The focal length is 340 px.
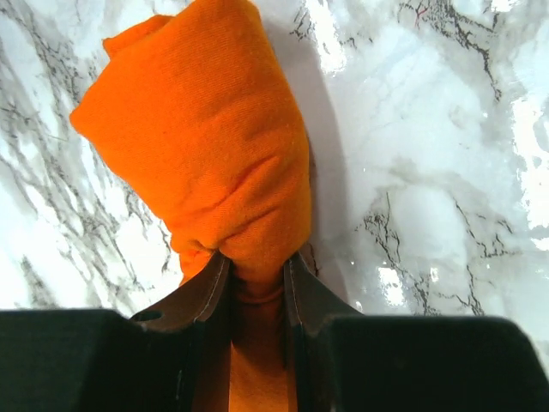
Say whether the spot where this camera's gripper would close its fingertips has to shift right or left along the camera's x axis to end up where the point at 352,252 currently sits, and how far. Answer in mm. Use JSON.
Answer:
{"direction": "right", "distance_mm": 43}

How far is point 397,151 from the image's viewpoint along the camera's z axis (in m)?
0.14

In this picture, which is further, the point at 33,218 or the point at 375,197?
the point at 33,218

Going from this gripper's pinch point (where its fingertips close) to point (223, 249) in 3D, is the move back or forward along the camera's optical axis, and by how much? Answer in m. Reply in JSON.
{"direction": "back", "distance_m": 0.031}

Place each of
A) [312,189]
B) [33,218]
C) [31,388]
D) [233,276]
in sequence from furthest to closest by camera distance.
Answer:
[33,218], [312,189], [233,276], [31,388]

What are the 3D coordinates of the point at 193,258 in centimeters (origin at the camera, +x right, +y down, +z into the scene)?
(-3.3, 1.9, 13.2)

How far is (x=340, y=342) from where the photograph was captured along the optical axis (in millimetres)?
32

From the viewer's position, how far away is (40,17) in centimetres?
18.3

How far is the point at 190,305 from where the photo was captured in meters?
0.08

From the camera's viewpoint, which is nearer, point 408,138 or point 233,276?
point 233,276

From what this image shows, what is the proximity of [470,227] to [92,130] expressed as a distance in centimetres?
14.9

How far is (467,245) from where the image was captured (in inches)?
5.53

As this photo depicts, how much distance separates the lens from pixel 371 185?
147mm

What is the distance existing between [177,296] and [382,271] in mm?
103

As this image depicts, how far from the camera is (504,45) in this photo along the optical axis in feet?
0.38

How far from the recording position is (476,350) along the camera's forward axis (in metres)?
0.03

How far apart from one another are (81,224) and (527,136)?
0.25 m

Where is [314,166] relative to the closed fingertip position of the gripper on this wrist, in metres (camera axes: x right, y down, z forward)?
(0.024, -0.039, 0.004)

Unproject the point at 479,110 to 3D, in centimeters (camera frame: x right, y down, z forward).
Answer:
(7.6, -3.7, 12.4)

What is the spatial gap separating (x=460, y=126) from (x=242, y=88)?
85mm

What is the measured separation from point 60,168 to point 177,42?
6.24 inches

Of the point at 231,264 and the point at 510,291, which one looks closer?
the point at 231,264

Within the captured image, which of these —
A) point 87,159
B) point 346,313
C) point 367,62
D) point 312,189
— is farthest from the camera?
point 87,159

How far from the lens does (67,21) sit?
7.00 inches

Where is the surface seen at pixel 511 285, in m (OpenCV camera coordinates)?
(0.098, 0.031, 0.139)

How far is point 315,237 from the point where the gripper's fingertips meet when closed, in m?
0.03

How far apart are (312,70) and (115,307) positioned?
0.20 metres
